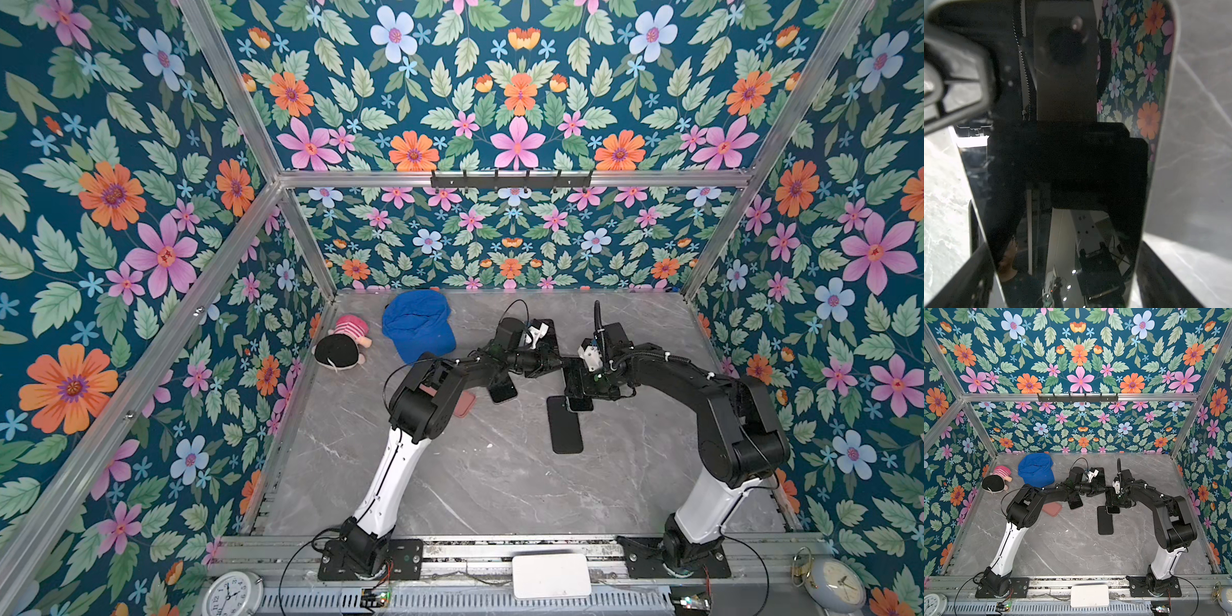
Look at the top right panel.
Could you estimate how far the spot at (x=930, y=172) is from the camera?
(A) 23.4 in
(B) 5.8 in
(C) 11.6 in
B
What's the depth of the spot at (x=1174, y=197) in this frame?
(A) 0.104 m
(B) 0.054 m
A
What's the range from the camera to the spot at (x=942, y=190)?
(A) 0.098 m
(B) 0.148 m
B
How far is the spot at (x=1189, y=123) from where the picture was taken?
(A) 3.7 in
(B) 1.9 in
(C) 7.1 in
A
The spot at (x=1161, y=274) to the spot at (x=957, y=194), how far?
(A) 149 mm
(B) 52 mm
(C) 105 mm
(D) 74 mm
A
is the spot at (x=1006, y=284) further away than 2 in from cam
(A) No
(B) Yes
B
